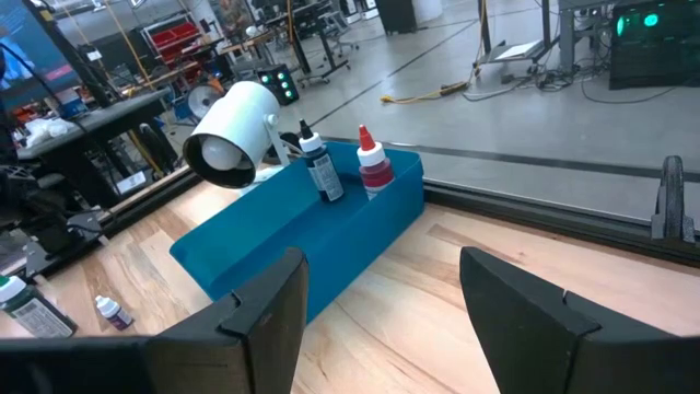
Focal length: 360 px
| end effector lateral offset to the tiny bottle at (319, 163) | 2 inches to the left |
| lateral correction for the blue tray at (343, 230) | Left |
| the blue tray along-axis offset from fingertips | 8 inches |
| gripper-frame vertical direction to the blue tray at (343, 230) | Down |
